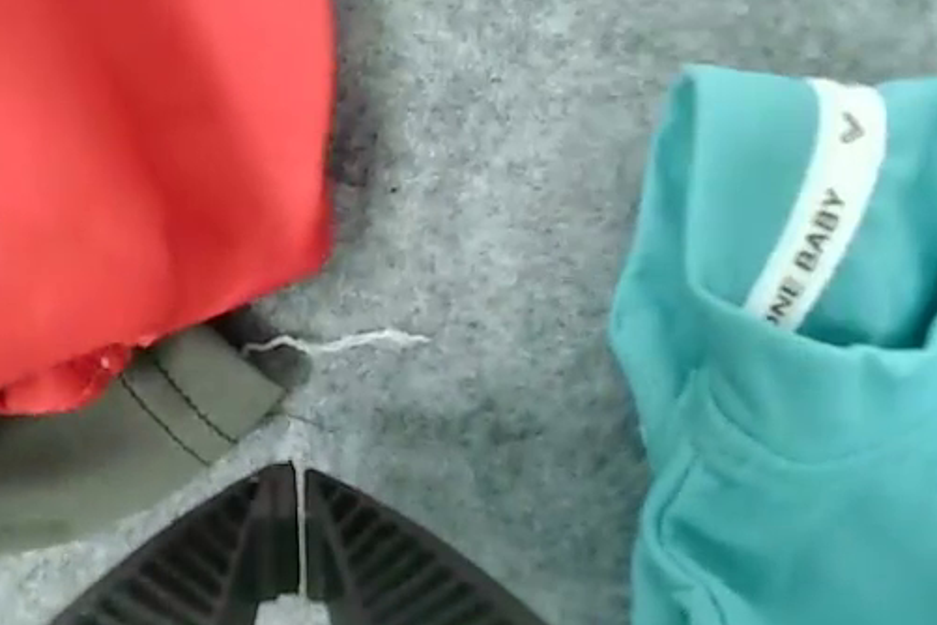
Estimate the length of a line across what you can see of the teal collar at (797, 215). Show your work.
Real size ≈ 5.9 cm
Edges: (797, 79), (797, 459)
Apparent size = 459 − 79 = 380 px
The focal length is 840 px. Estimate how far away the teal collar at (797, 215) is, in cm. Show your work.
Depth = focal length × real size ÷ apparent size = 840 × 5.9 ÷ 380 = 13.0 cm
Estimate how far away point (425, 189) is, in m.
0.16
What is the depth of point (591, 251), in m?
0.16
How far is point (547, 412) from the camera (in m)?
0.16
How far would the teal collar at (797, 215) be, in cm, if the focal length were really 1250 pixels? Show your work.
Depth = focal length × real size ÷ apparent size = 1250 × 5.9 ÷ 380 = 19.4 cm
